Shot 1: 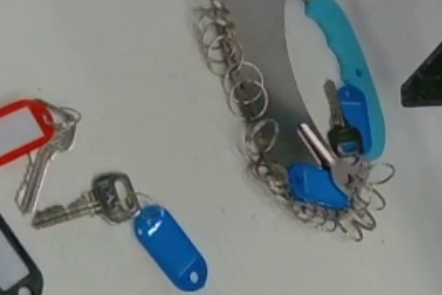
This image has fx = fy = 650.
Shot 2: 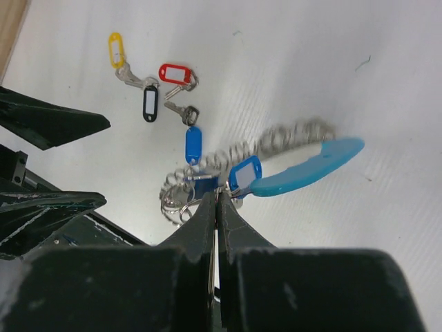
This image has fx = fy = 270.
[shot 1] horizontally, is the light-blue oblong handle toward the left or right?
Right.
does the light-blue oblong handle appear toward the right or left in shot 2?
Right.
